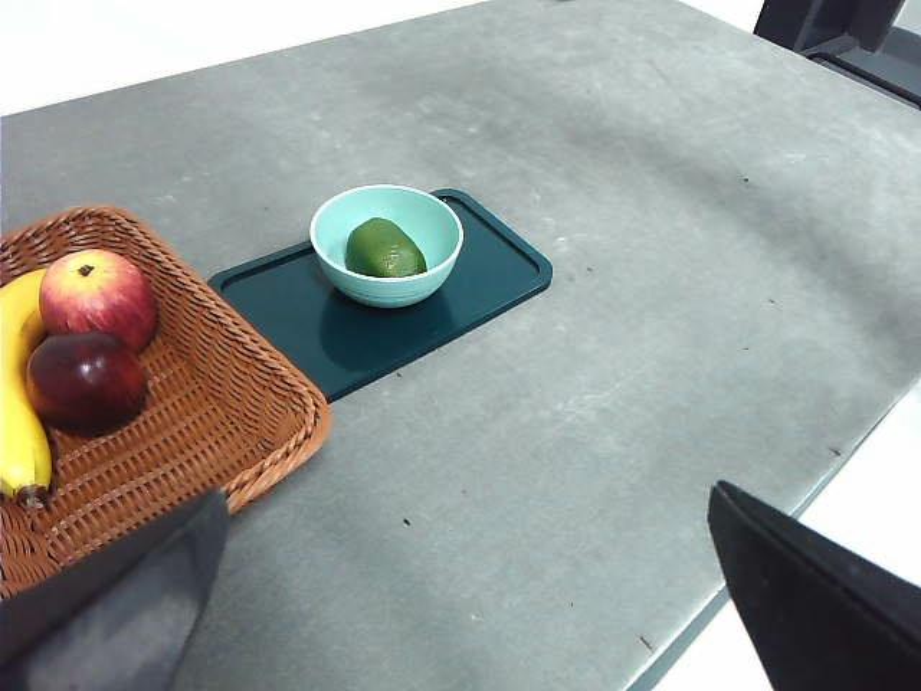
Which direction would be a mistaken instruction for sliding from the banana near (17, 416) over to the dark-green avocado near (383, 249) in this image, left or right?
Left
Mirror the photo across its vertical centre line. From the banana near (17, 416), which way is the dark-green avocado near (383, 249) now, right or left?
Left
